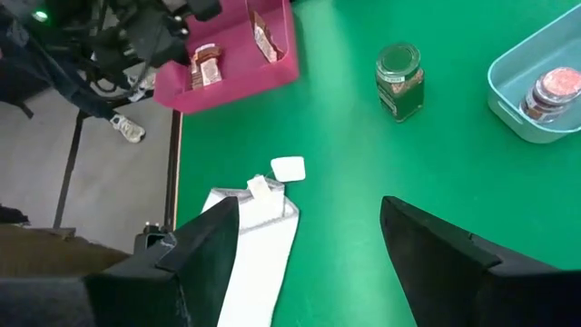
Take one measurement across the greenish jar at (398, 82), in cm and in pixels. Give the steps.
Actual size ≈ 5.1 cm
Edge pixels: (376, 84), (423, 81)
Size in the image = √((423 - 376)² + (84 - 81)²) = 47 px
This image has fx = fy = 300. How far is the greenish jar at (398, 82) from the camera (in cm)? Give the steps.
Depth = focal length × actual size / size in the image = 300 × 5.1 / 47 = 32.6 cm
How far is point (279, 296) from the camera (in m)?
0.39
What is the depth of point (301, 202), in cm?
42.0
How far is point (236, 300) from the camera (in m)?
0.39
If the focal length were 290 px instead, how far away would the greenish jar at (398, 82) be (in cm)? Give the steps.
Depth = focal length × actual size / size in the image = 290 × 5.1 / 47 = 31.5 cm
